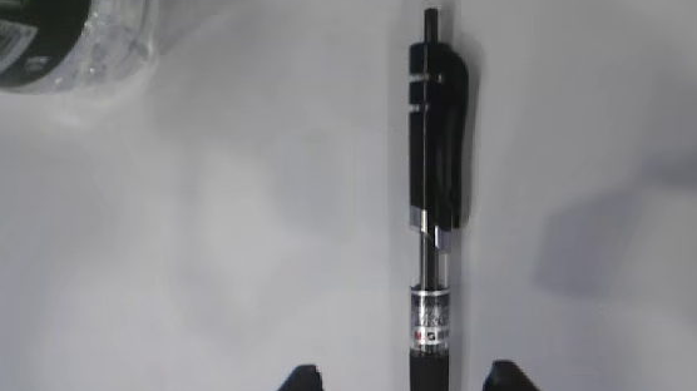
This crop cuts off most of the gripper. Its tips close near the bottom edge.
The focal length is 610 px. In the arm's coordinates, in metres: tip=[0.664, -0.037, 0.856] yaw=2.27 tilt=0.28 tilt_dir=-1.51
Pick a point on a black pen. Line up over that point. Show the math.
Black pen: pixel (430, 290)
Where the gripper would land: (438, 292)
Offset right in the image ≈ -0.002 m
Offset up in the image ≈ 0.001 m
Image right, in the arm's axes = (cos(yaw), sin(yaw)) = (cos(2.27), sin(2.27)) = (-0.644, 0.765)
Image up, in the arm's axes = (-sin(yaw), cos(yaw)) = (-0.765, -0.644)
Move = offset right × image right + offset up × image up = -0.002 × (-0.644, 0.765) + 0.001 × (-0.765, -0.644) = (0.001, -0.002) m
Goal = tip + move = (0.664, -0.037) + (0.001, -0.002) = (0.665, -0.039) m
Length of the move = √(0.001² + (-0.002)²) = 0.002 m
Lined up to begin with (within 0.02 m)? 0.002 < 0.02, so yes
